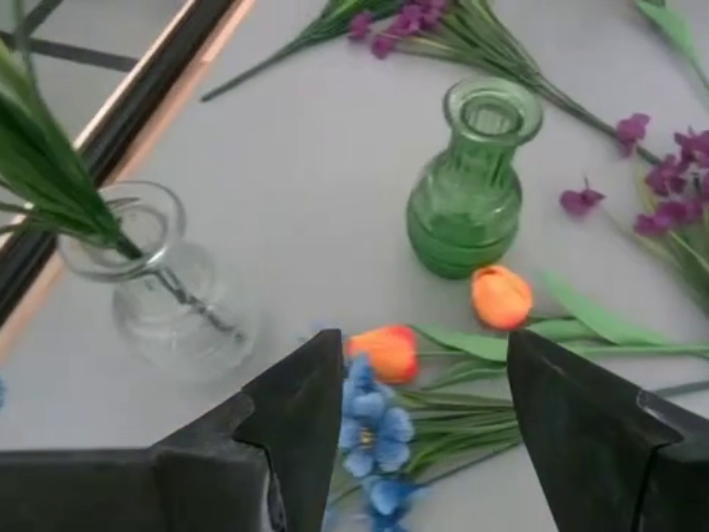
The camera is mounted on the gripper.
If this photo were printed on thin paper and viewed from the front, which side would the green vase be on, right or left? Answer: Right.
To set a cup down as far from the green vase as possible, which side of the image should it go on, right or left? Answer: Left.
